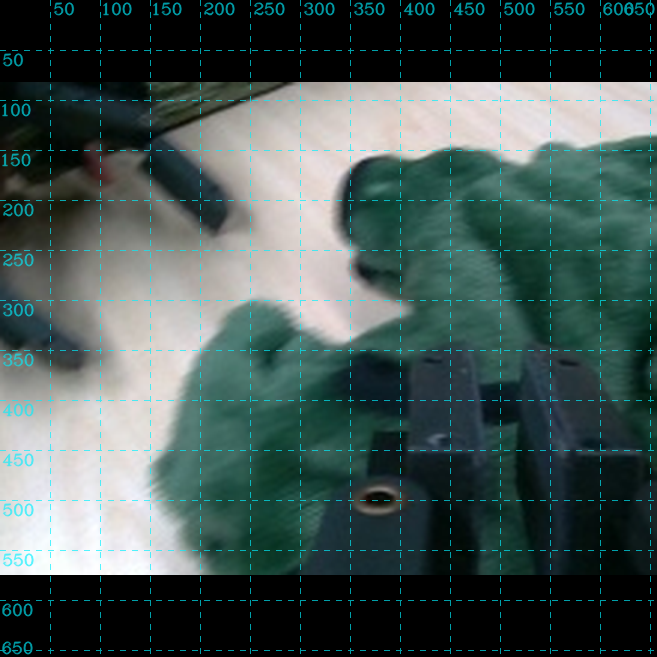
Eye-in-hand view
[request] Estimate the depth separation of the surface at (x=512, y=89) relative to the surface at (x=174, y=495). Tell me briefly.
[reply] by 158 mm
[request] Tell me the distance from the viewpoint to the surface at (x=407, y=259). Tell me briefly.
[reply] Depth: 200 mm.
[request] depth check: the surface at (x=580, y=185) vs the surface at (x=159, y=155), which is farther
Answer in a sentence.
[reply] The surface at (x=159, y=155), it's more distant.
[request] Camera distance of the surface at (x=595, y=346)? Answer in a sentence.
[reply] I'd estimate 158 mm.
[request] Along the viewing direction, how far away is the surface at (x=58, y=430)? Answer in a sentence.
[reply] It's about 238 mm away.
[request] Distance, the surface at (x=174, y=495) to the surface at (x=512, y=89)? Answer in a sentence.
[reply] I'd say 262 mm.
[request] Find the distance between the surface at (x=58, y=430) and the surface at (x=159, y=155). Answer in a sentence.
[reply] It comes to 112 mm.
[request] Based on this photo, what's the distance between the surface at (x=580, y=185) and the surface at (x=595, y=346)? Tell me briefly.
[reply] approx 56 mm
